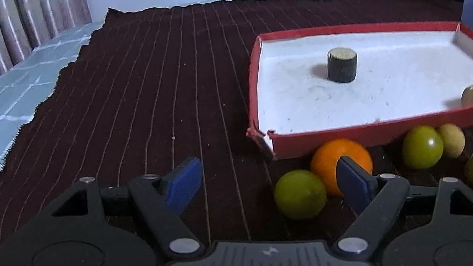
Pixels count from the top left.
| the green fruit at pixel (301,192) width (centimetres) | 3.3 |
